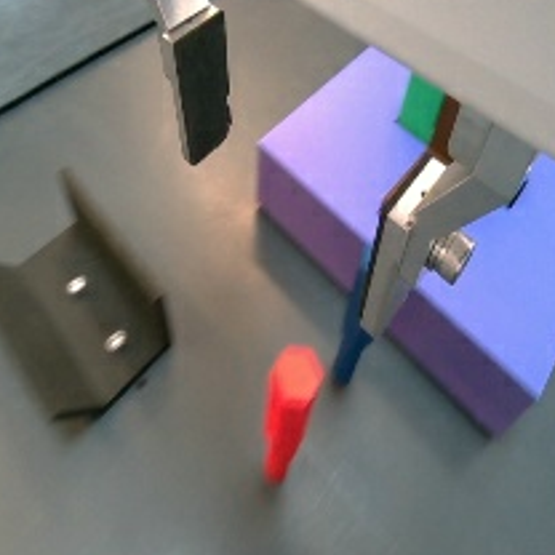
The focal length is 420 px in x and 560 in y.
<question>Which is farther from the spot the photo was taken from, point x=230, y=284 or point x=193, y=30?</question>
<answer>Point x=230, y=284.</answer>
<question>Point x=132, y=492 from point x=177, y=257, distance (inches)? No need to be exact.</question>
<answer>6 in.</answer>
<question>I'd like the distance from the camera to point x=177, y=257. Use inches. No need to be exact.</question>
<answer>13 in.</answer>
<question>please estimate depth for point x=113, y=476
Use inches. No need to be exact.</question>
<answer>10 in.</answer>
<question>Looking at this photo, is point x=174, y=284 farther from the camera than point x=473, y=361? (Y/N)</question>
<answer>Y.</answer>
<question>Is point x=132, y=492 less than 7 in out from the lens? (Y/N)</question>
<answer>N.</answer>
